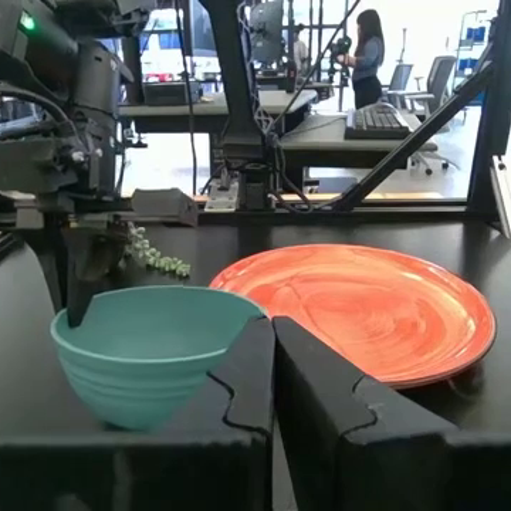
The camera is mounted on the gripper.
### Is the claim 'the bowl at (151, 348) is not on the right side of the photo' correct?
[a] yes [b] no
[a] yes

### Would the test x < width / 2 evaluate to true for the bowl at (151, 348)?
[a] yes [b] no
[a] yes

